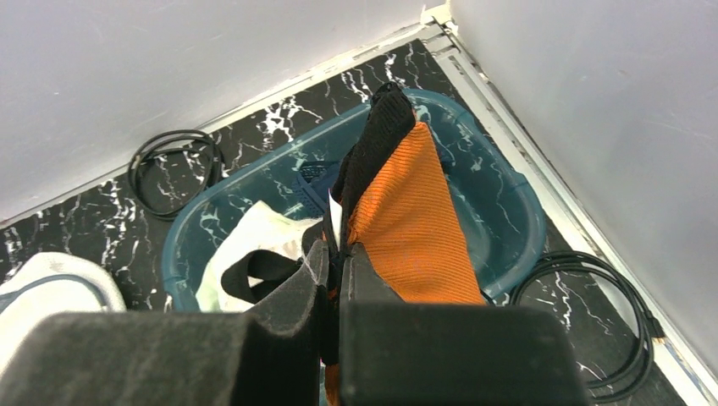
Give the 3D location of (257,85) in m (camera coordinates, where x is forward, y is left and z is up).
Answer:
(0.549, 0.153, 0.181)

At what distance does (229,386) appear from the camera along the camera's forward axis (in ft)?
0.11

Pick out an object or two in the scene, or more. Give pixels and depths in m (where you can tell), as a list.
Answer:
- orange-and-black bra (406, 219): 0.152 m
- black cable coil (610, 330)
- white cloth (246, 245)
- teal tub (516, 211): 0.370 m

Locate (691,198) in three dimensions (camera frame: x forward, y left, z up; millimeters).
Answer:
(309, -282, 7)

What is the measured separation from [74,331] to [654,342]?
480 millimetres

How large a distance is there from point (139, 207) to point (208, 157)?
11.8 cm

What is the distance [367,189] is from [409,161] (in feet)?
0.07

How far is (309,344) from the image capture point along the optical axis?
0.212 ft

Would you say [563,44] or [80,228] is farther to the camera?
[80,228]

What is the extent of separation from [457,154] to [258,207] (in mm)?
235

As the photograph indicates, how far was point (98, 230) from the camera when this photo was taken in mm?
505

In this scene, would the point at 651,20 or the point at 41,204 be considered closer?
the point at 651,20

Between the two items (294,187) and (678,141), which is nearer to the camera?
(678,141)

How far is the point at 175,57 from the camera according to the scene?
1.495 ft

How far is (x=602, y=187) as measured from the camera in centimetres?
40.6

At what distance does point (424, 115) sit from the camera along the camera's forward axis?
0.42 meters

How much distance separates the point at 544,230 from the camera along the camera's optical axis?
13.31 inches

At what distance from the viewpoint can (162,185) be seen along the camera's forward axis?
1.701 ft
